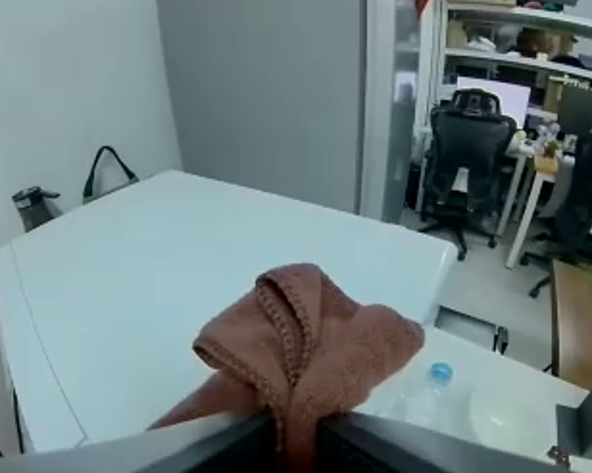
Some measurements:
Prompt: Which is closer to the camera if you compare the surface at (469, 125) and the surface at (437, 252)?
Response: surface at (437, 252)

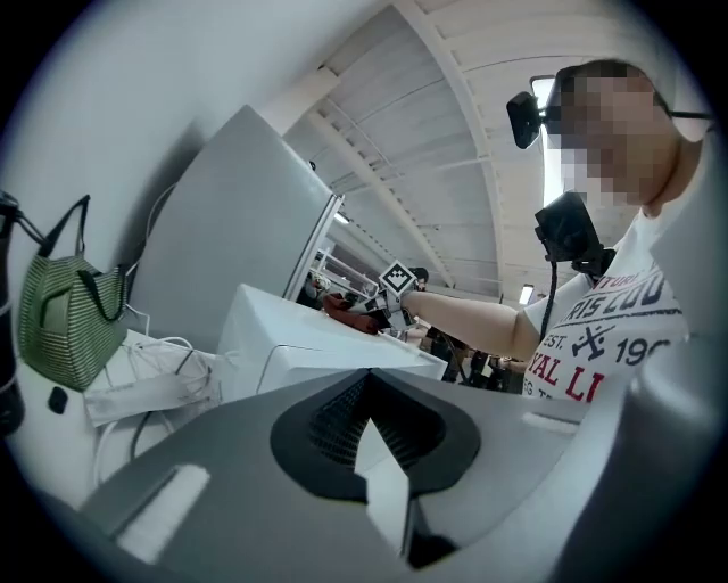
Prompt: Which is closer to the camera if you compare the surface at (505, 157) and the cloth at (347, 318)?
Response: cloth at (347, 318)

